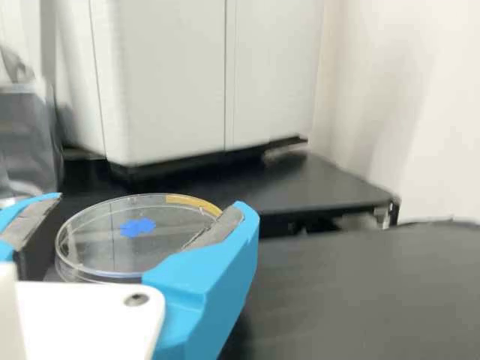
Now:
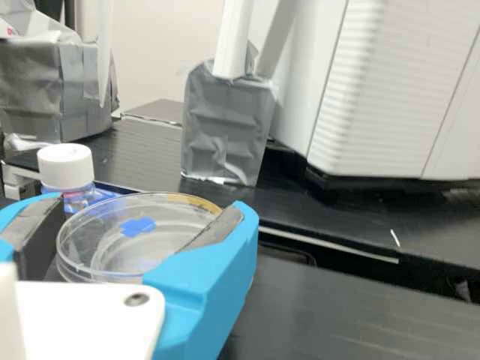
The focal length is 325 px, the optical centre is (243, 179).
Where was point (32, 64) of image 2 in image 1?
out of view
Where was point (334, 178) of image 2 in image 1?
[138, 169]
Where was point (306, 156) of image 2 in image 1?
[105, 154]
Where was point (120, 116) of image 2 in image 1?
out of view
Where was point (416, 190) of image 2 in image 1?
[227, 162]
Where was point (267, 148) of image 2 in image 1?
[90, 158]
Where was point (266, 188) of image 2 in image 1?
[74, 199]
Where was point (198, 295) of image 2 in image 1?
moved
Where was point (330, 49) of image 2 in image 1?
[89, 42]
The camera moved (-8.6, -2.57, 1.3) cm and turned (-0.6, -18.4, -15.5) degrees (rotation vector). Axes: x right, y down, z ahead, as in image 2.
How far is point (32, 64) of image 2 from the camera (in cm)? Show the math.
In image 1: out of view, so can't triangulate
Depth by eye ≈ 36.6 cm
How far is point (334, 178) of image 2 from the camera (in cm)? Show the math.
In image 1: (138, 169)
Lens distortion: small
With the camera's turn undone = (138, 169) rotated by (0.6, 18.4, 15.5) degrees = (251, 153)
Shift in x = 251 − 334 = -83 px
Pixels from centre = 251 − 243 = 8 px
Depth = (focal length × move right − pixels from centre × move ahead) / shift = (325 × (-8.6) − 8 × 1.3) / (-83) = (-2795 − 10.4) / (-83) = -2805.4 / (-83) = 33.8 cm
